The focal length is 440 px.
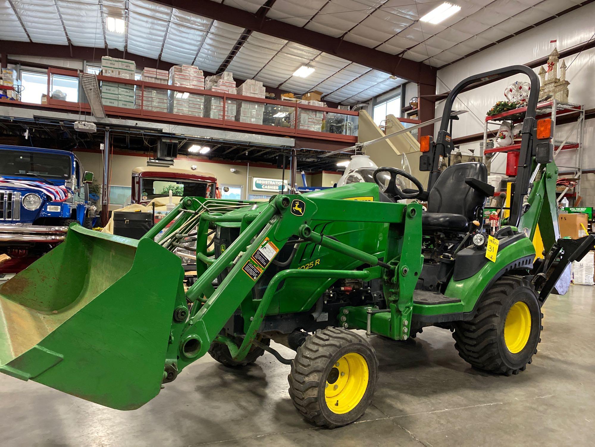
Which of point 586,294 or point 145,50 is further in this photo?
point 145,50

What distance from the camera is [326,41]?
13102 mm

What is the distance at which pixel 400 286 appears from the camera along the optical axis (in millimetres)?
2559

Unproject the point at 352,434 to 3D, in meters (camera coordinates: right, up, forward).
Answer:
(0.27, -1.04, 2.20)

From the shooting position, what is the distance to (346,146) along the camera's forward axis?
12812 millimetres

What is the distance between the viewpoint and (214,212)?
3041 millimetres

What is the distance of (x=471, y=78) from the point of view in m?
3.62

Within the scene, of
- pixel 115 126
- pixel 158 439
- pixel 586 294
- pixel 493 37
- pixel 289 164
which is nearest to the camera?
pixel 158 439

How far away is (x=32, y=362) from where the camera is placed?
1533mm

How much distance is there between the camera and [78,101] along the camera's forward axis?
1020 centimetres

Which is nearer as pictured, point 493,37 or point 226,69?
point 493,37

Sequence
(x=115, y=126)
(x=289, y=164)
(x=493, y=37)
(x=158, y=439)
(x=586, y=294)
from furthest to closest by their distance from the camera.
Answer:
1. (x=289, y=164)
2. (x=493, y=37)
3. (x=115, y=126)
4. (x=586, y=294)
5. (x=158, y=439)

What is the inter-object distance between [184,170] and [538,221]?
6.66 m

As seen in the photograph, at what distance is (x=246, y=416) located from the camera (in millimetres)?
2383

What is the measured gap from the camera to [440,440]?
2.16m

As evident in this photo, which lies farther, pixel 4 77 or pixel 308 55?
pixel 308 55

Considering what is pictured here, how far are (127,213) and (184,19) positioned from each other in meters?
9.17

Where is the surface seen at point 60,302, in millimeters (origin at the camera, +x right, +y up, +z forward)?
(-1417, -470, 2654)

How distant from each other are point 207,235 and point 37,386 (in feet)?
4.56

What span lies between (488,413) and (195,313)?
67.9 inches

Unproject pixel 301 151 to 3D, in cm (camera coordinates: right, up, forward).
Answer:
(11, 212, 1312)

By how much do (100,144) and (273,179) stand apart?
6032 millimetres

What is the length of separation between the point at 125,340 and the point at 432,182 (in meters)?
3.02
